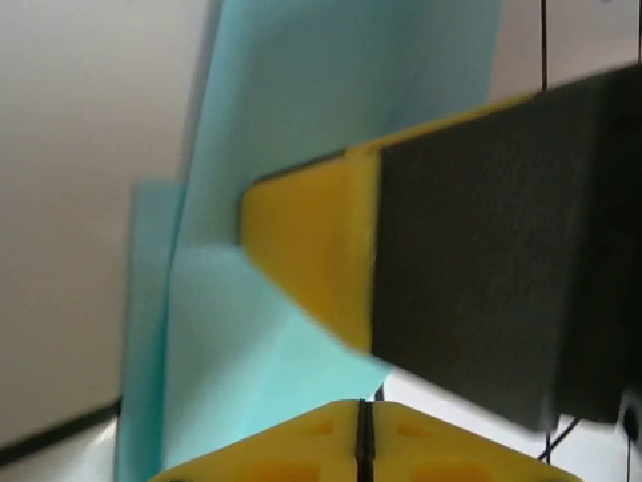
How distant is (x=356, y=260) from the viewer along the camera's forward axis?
8.6 cm

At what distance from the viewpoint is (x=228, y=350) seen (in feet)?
0.380

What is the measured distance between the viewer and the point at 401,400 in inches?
6.12

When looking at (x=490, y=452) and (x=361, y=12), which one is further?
(x=361, y=12)

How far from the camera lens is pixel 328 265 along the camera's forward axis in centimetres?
9.0

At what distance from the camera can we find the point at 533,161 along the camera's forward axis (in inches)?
2.98

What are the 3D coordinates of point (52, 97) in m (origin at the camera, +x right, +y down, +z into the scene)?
(-0.044, -0.024, 0.089)

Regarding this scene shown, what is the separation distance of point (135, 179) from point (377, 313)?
0.051 metres

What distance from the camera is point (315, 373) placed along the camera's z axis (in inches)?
5.21

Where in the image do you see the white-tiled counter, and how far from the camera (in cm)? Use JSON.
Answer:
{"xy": [55, 109], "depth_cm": 9.0}

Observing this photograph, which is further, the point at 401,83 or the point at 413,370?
the point at 401,83

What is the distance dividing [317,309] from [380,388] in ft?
0.213

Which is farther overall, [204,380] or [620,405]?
[204,380]

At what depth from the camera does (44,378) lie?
0.305 ft

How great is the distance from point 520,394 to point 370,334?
0.026 metres

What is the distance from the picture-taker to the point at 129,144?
0.098 meters

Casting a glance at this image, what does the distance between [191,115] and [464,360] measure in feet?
0.225

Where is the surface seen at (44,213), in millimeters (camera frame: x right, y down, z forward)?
(-46, -5, 90)
